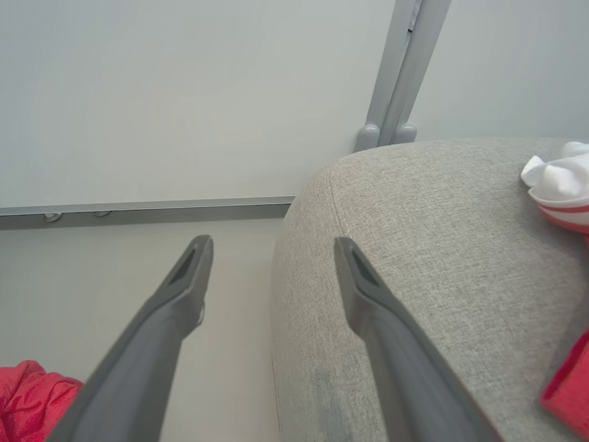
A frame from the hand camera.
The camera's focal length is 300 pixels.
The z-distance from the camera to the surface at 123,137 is 48 cm.
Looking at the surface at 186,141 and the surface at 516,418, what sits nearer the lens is the surface at 516,418.
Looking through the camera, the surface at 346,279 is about 9 cm away.
